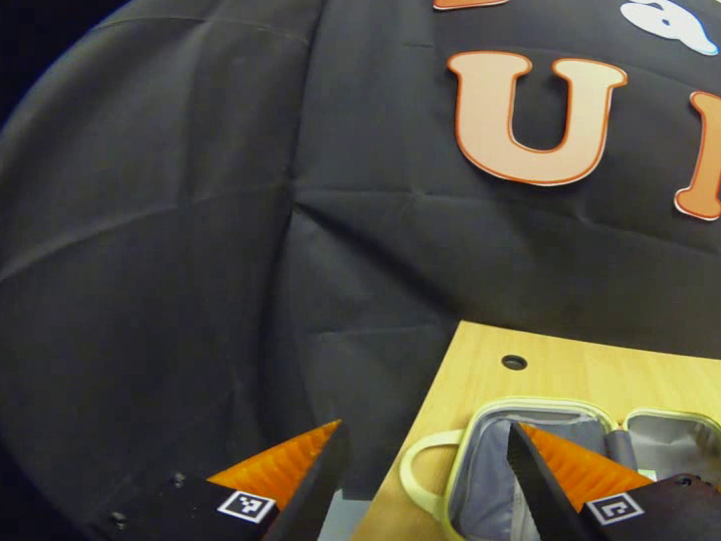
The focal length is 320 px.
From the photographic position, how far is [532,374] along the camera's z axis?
45.6cm

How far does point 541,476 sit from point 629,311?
0.611 meters

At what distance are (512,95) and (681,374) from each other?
0.704 m

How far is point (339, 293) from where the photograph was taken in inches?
29.02

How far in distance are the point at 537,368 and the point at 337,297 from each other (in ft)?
1.534

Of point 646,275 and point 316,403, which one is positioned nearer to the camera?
point 646,275

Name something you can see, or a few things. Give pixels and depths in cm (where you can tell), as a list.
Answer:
- wooden table (592, 366): 45.1 cm
- open suitcase (492, 493)

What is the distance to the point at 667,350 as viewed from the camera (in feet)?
1.415

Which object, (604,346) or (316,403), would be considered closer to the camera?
(604,346)

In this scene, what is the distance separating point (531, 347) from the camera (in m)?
0.539

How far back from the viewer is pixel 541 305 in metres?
0.567

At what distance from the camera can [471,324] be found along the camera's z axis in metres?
0.651

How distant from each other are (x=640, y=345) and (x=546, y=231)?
1.202 feet

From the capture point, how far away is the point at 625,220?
0.424 m

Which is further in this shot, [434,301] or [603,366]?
[434,301]

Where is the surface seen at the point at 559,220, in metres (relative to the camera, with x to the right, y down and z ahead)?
(0.356, -0.112, 0.494)

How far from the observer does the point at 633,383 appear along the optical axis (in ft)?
1.230

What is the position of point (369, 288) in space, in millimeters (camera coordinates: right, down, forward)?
(20, 45, 708)
